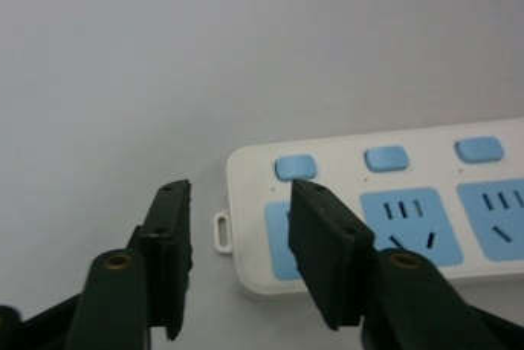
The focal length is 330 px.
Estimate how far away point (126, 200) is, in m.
0.191
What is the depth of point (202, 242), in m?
0.177
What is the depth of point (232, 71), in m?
0.228
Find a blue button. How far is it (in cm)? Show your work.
Location: (477, 149)
Endpoints: (457, 152), (501, 147)
Apparent size = sqrt((501 - 457)**2 + (152 - 147)**2) = 44 px
Actual size ~ 2.0 cm
Depth = focal length * actual size / apparent size = 330 * 2.0 / 44 = 15.0 cm
